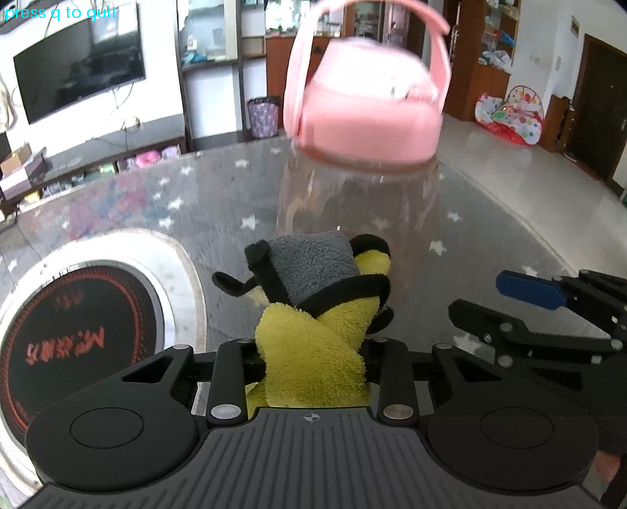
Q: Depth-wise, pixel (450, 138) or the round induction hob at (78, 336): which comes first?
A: round induction hob at (78, 336)
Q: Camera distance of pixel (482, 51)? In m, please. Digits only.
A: 2.45
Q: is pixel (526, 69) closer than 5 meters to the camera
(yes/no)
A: yes
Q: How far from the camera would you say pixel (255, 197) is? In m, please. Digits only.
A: 0.37
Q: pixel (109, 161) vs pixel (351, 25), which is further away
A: pixel (351, 25)
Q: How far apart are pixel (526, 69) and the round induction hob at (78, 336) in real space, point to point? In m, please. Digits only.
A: 4.51
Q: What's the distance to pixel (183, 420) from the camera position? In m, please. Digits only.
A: 0.06
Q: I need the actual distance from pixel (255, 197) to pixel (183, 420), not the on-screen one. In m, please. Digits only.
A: 0.34
